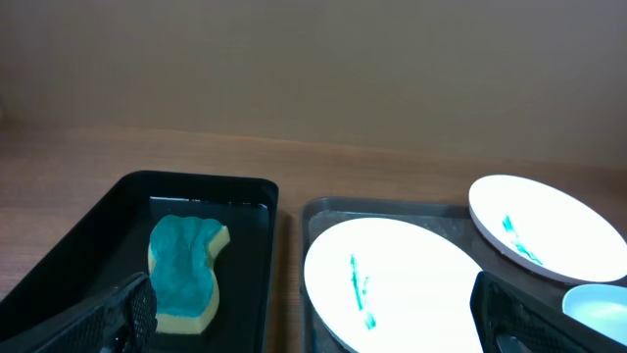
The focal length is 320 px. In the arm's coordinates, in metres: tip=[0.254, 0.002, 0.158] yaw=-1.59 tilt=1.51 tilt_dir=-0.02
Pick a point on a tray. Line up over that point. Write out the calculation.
Tray: pixel (96, 256)
Where the gripper would land: below the picture
Error right in the picture ~ -0.200 m
Error up in the picture ~ 0.167 m
Picture right, in the arm's axes = (cos(yaw), sin(yaw)) = (cos(-1.59), sin(-1.59)) = (-0.019, -1.000)
Picture up, in the arm's axes = (-sin(yaw), cos(yaw)) = (1.000, -0.019)
Move = error right * picture right + error up * picture up = -0.200 * (-0.019, -1.000) + 0.167 * (1.000, -0.019) = (0.171, 0.197) m
New position = tip + move = (0.254, 0.002) + (0.171, 0.197) = (0.425, 0.199) m
Distance to move = sqrt(0.171**2 + 0.197**2) = 0.261 m
Lined up before the move (within 0.02 m)? 0.261 >= 0.02, so no
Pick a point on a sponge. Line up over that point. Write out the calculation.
Sponge: pixel (190, 238)
Where the gripper would land: below the picture
Error right in the picture ~ -0.105 m
Error up in the picture ~ 0.172 m
Picture right, in the arm's axes = (cos(yaw), sin(yaw)) = (cos(-1.59), sin(-1.59)) = (-0.019, -1.000)
Picture up, in the arm's axes = (-sin(yaw), cos(yaw)) = (1.000, -0.019)
Move = error right * picture right + error up * picture up = -0.105 * (-0.019, -1.000) + 0.172 * (1.000, -0.019) = (0.174, 0.102) m
New position = tip + move = (0.254, 0.002) + (0.174, 0.102) = (0.428, 0.104) m
Distance to move = sqrt(0.174**2 + 0.102**2) = 0.202 m
Lined up before the move (within 0.02 m)? 0.202 >= 0.02, so no
